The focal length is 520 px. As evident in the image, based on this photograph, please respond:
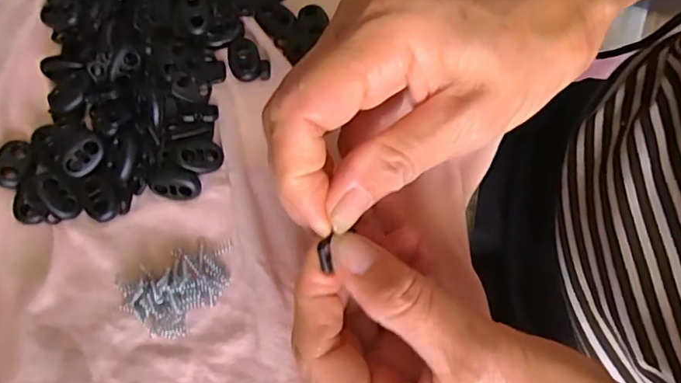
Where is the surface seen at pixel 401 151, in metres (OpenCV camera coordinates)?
(0.020, -0.013, 0.171)

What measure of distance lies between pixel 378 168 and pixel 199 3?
0.134 m

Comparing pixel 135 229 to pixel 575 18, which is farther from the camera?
pixel 135 229

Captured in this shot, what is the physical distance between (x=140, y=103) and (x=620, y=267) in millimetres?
260

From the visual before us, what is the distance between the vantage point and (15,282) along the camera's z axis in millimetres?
219

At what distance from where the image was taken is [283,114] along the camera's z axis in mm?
158

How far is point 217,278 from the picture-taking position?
221 mm

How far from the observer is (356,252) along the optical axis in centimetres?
17.4

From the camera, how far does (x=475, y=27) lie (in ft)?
0.527

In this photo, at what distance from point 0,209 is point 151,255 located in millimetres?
66

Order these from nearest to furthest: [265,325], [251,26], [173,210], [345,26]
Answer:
[345,26] < [265,325] < [173,210] < [251,26]

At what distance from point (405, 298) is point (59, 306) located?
14.9cm

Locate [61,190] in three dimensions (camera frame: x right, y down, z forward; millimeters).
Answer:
(-119, 0, 225)

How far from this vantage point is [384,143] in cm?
17.2

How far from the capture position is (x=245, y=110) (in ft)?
0.800

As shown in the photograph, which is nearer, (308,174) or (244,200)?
(308,174)

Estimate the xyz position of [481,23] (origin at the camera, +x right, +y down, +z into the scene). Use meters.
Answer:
(0.044, -0.052, 0.161)

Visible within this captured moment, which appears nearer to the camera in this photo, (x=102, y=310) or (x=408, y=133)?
(x=408, y=133)

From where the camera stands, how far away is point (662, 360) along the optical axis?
0.260 metres

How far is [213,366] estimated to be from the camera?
21.3 centimetres

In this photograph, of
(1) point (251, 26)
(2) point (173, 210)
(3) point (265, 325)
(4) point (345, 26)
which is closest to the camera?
(4) point (345, 26)

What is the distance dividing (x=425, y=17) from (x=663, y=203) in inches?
7.83
